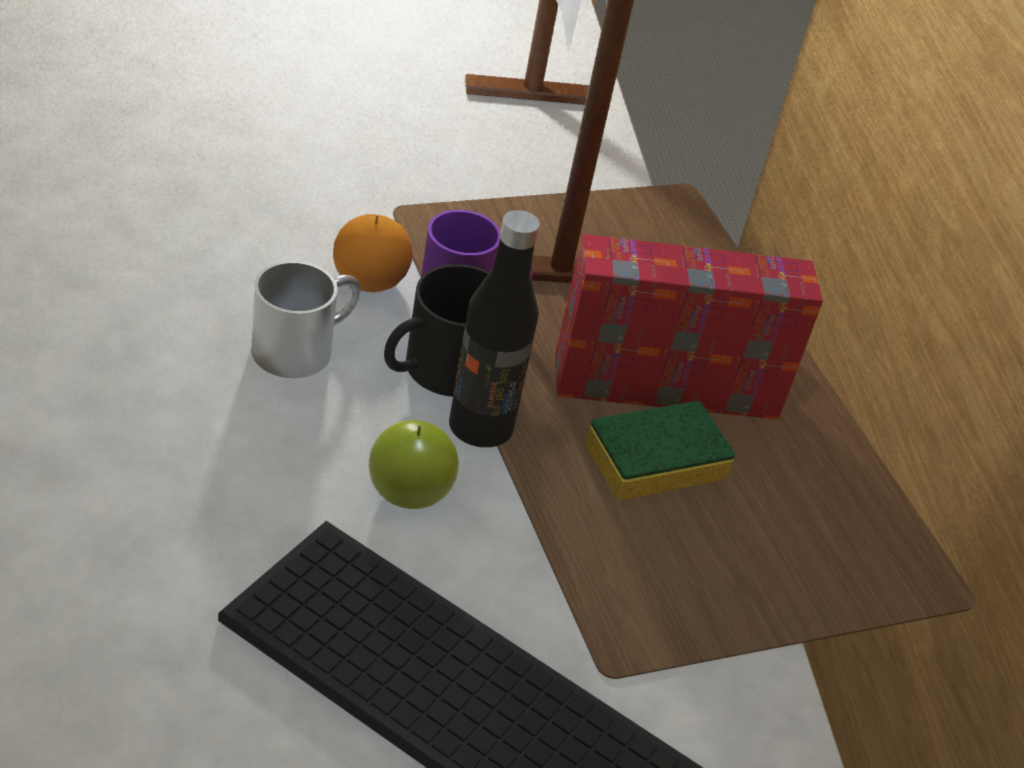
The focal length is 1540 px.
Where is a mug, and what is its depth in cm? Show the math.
Pixel: (297, 332)
Opposite edges: (280, 376), (314, 265)
Apparent size = √((314 - 280)² + (376 - 265)²) = 116 px
Physical size ≈ 10.7 cm
Distance from the camera = focal length · physical size / apparent size = 1540 · 10.7 / 116 = 142.1 cm
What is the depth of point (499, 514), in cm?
133.0
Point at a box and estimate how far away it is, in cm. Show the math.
Pixel: (685, 326)
Opposite edges: (564, 314), (807, 342)
Apparent size = √((807 - 564)² + (342 - 314)²) = 245 px
Physical size ≈ 22.2 cm
Distance from the camera = focal length · physical size / apparent size = 1540 · 22.2 / 245 = 139.5 cm
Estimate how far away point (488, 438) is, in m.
1.376
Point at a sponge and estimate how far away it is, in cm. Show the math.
Pixel: (659, 449)
Opposite edges: (595, 461), (723, 436)
Apparent size = √((723 - 595)² + (461 - 436)²) = 130 px
Physical size ≈ 11.9 cm
Distance from the camera = focal length · physical size / apparent size = 1540 · 11.9 / 130 = 141.0 cm
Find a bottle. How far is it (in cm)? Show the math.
Pixel: (497, 340)
Opposite edges: (466, 321), (533, 335)
Apparent size = √((533 - 466)² + (335 - 321)²) = 68 px
Physical size ≈ 5.8 cm
Distance from the camera = focal length · physical size / apparent size = 1540 · 5.8 / 68 = 131.4 cm
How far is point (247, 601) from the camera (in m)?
1.198
